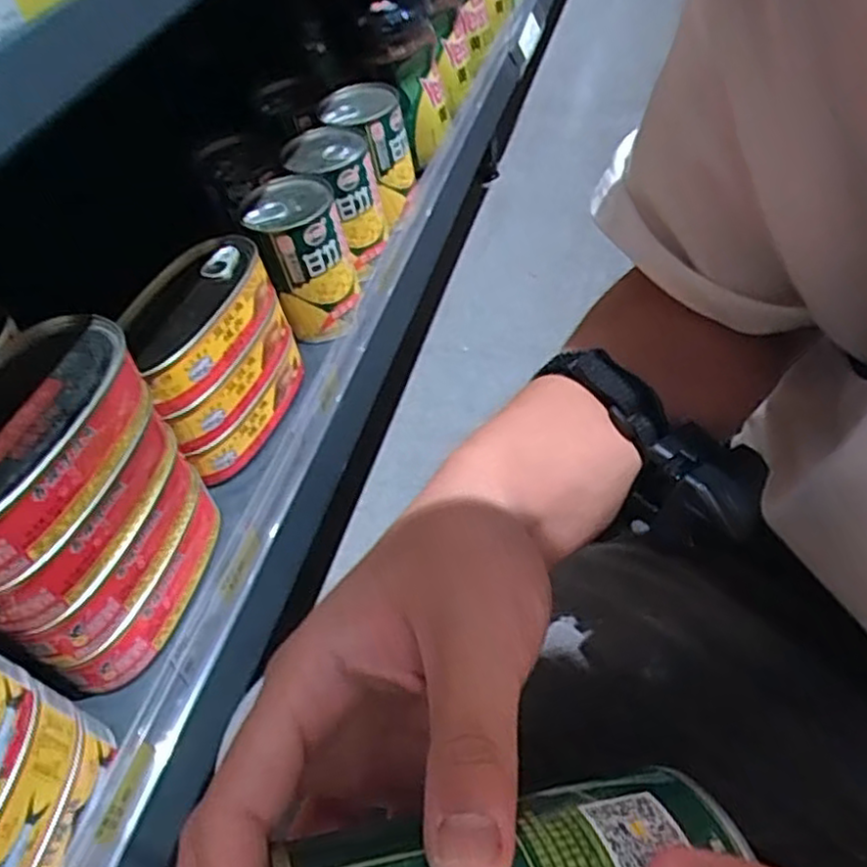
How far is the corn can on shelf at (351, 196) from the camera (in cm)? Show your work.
Endpoints: (296, 136), (381, 252)
Actual span ≈ 12.5 cm
Apparent span = √((381 - 296)² + (252 - 136)²) = 144 px
Focal length ≈ 710 px
Depth = focal length · actual span / apparent span = 710 · 12.5 / 144 = 61.6 cm
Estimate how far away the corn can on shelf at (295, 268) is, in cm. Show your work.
Endpoints: (271, 180), (344, 328)
Actual span ≈ 13.4 cm
Apparent span = √((344 - 271)² + (328 - 180)²) = 165 px
Depth = focal length · actual span / apparent span = 710 · 13.4 / 165 = 57.7 cm
